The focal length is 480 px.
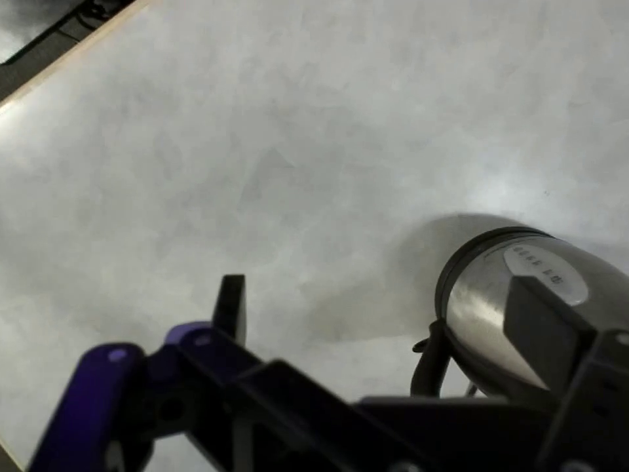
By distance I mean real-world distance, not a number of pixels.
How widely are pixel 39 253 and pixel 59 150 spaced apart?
12.1 centimetres

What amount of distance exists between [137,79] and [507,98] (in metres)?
0.380

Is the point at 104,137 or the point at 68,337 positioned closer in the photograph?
the point at 104,137

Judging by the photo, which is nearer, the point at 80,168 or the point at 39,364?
the point at 80,168

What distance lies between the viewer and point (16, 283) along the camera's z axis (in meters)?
0.542

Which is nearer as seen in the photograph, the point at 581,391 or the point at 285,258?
the point at 581,391

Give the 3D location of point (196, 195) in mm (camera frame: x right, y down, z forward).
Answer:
(-129, -45, 518)

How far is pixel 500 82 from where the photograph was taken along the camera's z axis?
1.623 ft

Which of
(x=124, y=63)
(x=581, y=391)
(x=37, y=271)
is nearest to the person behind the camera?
(x=581, y=391)

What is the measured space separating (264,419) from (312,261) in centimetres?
44.8

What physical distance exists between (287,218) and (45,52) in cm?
107.6

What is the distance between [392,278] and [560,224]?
0.611ft

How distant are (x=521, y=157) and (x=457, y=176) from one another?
0.067m

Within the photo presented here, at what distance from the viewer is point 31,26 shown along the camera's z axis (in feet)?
1.956

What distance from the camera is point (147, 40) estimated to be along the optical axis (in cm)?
48.3

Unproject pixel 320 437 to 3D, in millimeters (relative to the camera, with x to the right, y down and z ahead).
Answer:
(1, 33, 78)

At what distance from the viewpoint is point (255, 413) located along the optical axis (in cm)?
8.9

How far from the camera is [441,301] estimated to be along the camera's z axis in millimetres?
524

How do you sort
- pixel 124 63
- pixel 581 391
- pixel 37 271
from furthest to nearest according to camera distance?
1. pixel 37 271
2. pixel 124 63
3. pixel 581 391

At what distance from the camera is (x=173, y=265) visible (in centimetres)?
53.6

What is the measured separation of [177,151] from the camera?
508 millimetres

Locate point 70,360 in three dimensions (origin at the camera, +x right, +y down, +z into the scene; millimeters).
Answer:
(-294, 149, 564)

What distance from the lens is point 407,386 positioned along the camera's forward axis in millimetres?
571
